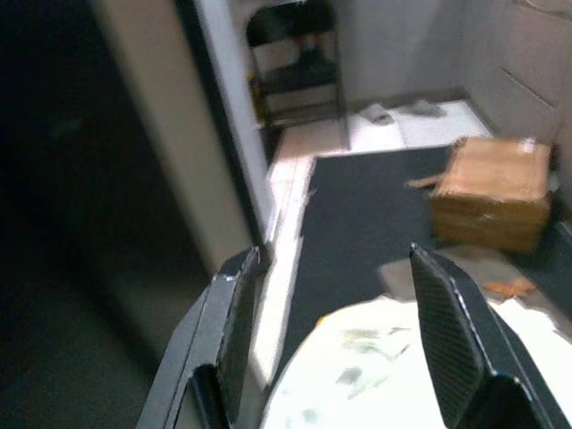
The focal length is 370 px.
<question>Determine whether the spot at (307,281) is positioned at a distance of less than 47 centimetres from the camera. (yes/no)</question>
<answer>No</answer>
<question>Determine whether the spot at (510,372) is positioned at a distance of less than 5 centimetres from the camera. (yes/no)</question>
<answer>No</answer>
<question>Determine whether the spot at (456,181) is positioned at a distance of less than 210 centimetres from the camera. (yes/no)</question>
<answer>Yes</answer>
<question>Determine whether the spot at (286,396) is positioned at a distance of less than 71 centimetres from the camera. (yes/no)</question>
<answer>Yes</answer>
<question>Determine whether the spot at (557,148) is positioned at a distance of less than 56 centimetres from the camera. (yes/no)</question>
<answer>No</answer>
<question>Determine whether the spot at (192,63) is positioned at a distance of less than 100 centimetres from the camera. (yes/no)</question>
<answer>Yes</answer>
